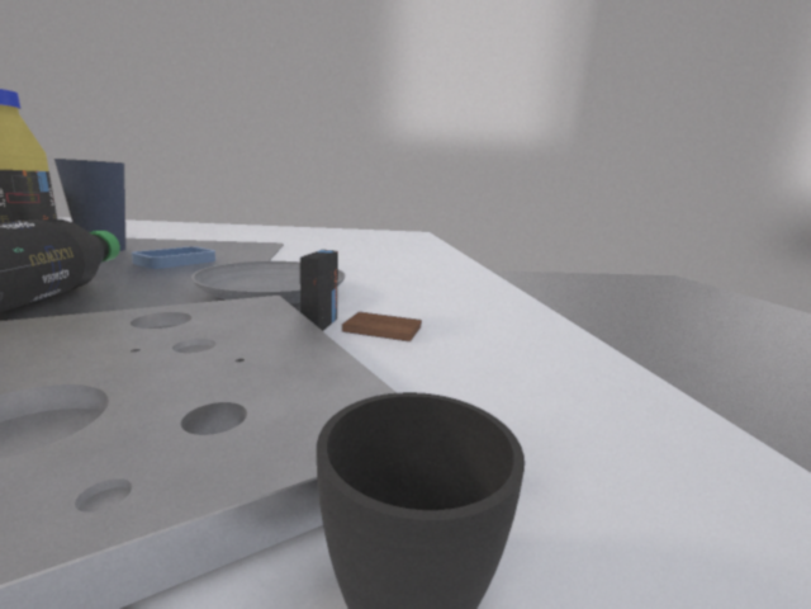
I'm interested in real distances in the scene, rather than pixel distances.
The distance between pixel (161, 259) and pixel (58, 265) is 15 centimeters.
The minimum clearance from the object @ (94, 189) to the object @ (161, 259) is 8 centimeters.
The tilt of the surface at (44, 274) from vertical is 9°.
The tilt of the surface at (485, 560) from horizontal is 83°.
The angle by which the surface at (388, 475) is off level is 80°.
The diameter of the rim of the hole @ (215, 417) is 2 centimeters.
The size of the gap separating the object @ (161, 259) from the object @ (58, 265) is 5 centimeters.
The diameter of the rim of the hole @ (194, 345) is 2 centimeters.
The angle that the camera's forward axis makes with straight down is 74°.
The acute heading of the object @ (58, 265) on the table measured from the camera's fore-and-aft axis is 2°.
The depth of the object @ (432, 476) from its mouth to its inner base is 4 centimeters.
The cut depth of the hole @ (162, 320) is 1 centimeter.
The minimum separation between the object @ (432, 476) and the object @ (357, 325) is 16 centimeters.
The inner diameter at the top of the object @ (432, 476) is 4 centimeters.
